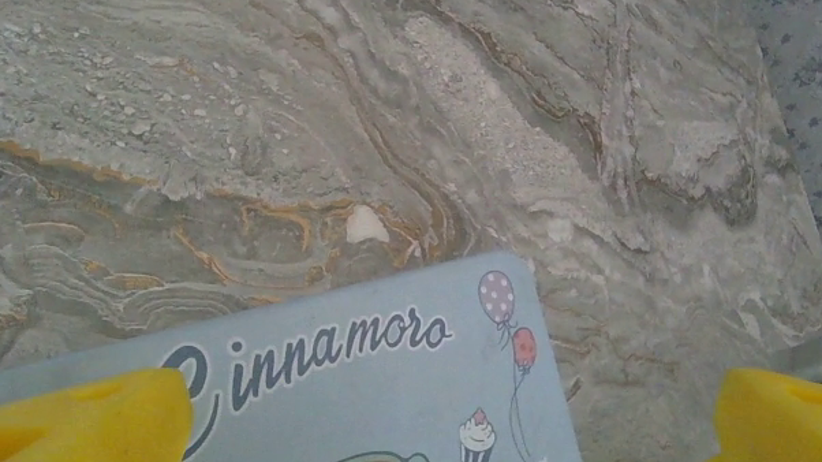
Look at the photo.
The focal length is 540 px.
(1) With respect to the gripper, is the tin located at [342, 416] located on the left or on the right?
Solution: Left
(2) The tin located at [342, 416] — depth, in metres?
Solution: ~0.133 m
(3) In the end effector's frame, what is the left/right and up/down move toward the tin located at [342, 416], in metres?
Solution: 0.027 m left and 0.035 m down
